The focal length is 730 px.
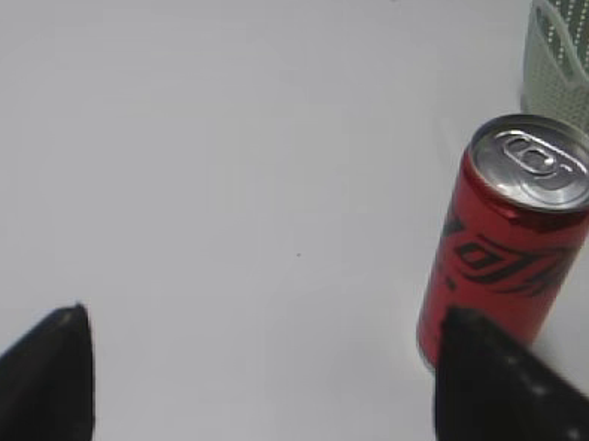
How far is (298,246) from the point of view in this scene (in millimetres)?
444

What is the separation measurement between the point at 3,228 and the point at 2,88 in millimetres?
133

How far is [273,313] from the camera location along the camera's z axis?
16.17 inches

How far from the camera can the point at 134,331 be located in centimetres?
39.5

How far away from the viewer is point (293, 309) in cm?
41.4

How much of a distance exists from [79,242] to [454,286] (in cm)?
22.0

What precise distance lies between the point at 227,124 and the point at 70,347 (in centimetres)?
41.2

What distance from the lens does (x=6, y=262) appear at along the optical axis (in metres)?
0.41

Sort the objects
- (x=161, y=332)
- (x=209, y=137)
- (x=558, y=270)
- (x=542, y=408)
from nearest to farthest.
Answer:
(x=542, y=408)
(x=558, y=270)
(x=161, y=332)
(x=209, y=137)

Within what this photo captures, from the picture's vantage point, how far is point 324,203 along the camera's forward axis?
0.47m

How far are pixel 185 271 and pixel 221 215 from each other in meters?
0.05

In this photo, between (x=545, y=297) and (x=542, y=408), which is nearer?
(x=542, y=408)

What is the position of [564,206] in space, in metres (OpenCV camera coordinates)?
(0.100, -0.006, 0.280)

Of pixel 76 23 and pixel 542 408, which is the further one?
pixel 76 23

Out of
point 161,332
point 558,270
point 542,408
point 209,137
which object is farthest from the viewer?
point 209,137

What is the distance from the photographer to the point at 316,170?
486 millimetres

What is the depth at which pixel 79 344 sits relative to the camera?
0.11 meters

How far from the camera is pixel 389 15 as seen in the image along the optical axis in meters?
0.61

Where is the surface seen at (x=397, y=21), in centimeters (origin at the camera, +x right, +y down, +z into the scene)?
(8.6, -16.7, 61.0)

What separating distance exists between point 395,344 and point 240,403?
0.09 meters

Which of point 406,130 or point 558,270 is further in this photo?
point 406,130

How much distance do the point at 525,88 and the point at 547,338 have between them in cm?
18.1

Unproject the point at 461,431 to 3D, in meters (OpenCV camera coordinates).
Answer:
(0.024, 0.030, 0.110)
